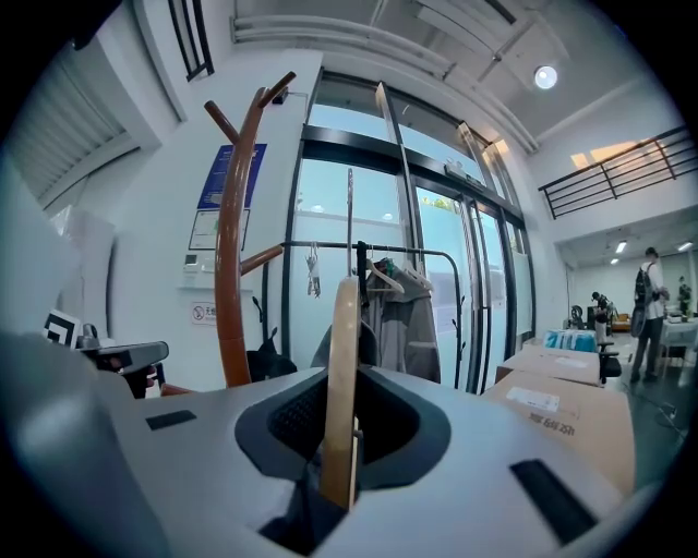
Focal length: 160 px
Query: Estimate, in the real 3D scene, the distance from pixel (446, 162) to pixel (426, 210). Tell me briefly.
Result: They're about 0.87 m apart.
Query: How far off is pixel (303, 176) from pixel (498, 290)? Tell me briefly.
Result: 2.46 m
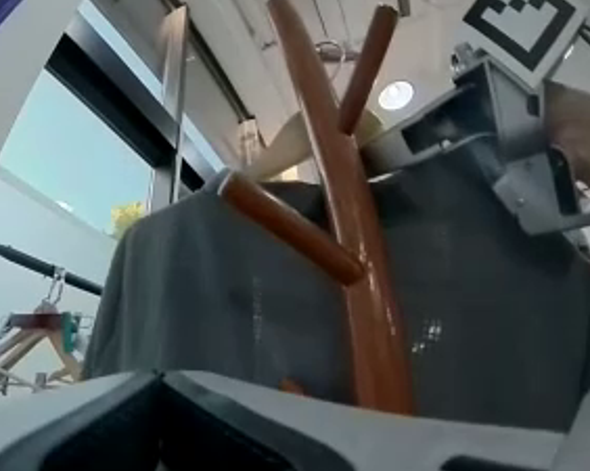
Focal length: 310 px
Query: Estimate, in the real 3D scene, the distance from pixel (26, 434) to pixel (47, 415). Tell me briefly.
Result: They're about 0.01 m apart.
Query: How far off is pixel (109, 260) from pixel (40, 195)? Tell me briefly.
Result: 0.40 m
